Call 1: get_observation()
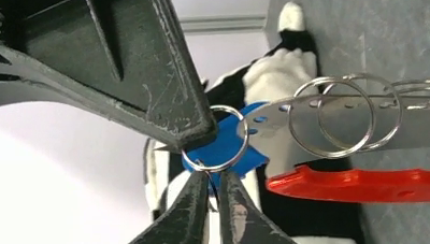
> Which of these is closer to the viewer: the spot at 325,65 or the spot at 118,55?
the spot at 118,55
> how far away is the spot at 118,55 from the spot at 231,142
51 millimeters
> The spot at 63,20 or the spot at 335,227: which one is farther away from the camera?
the spot at 335,227
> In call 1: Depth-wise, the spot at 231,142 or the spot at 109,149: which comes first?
the spot at 231,142
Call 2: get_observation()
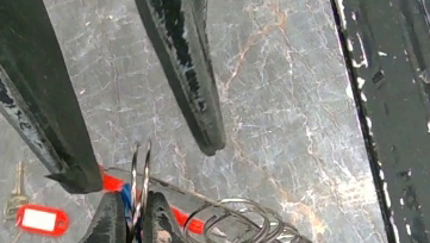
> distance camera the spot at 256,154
408 millimeters
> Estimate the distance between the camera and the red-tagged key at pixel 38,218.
415 millimeters
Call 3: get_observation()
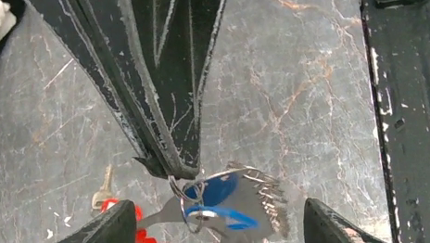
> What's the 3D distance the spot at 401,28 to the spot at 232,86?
189 millimeters
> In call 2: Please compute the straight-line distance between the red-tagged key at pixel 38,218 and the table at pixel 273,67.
232 millimeters
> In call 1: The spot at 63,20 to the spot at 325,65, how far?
556 millimeters
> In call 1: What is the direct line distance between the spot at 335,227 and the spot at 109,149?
466 millimeters
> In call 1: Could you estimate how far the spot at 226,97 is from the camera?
683 millimeters
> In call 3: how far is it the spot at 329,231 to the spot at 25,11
662 millimeters
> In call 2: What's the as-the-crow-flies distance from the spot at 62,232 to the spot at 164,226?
325 millimeters
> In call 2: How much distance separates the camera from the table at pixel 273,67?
434 millimeters
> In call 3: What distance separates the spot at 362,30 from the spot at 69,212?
379 millimeters
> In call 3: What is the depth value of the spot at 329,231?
110 millimeters
